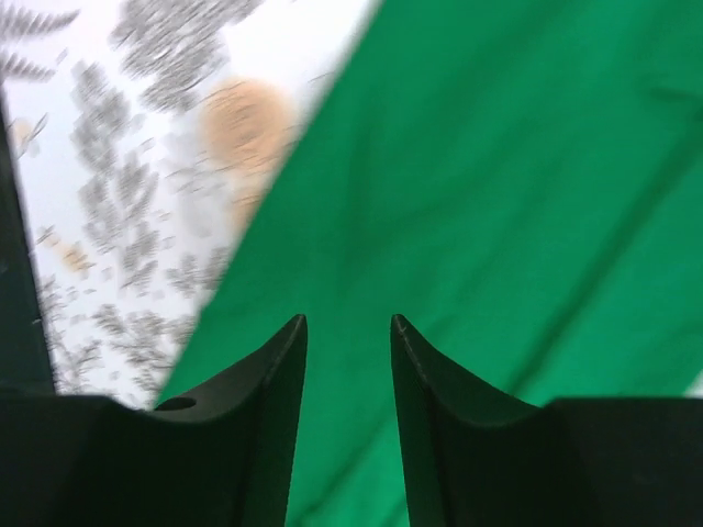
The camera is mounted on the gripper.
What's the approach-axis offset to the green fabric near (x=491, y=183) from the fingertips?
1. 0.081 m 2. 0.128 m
1. 0.081 m
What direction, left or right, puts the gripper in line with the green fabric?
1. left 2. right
2. right
